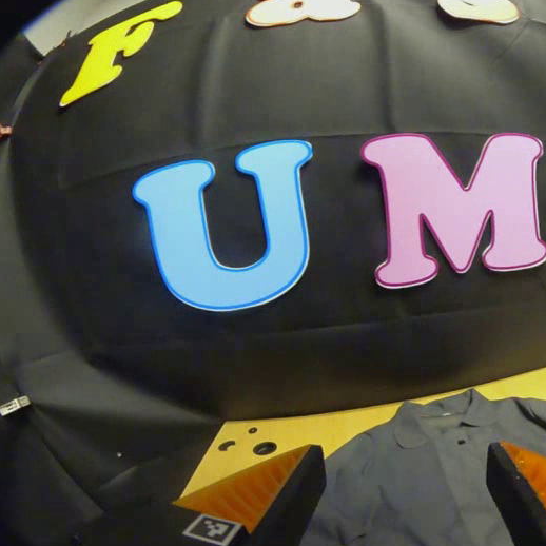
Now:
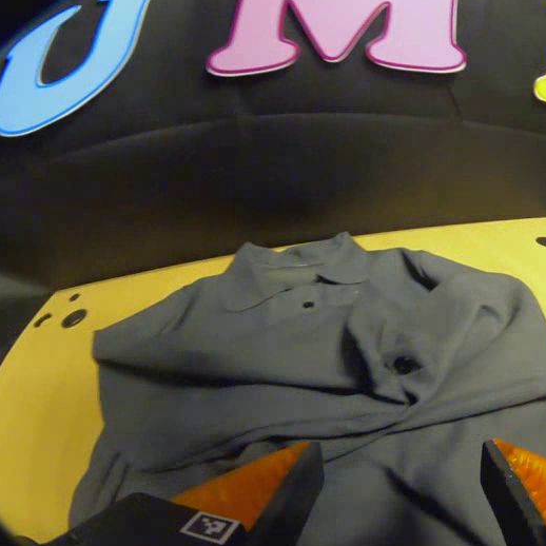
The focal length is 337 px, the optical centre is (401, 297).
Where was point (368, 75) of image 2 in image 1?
[485, 278]
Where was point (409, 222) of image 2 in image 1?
[515, 370]
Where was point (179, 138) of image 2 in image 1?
[354, 327]
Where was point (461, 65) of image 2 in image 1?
[545, 257]
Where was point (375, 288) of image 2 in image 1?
[502, 427]
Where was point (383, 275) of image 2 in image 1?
[505, 418]
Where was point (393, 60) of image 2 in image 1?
[501, 264]
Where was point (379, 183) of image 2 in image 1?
[496, 349]
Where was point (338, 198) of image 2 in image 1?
[468, 362]
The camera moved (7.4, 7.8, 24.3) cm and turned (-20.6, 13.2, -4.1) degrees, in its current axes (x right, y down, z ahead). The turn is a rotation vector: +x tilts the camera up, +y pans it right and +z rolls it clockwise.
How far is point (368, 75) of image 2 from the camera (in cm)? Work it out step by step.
In image 1: (485, 278)
Lens distortion: too large to triangulate
Estimated depth ≈ 36.7 cm
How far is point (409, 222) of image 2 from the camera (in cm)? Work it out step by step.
In image 1: (515, 370)
Lens distortion: too large to triangulate
Estimated depth ≈ 59.9 cm
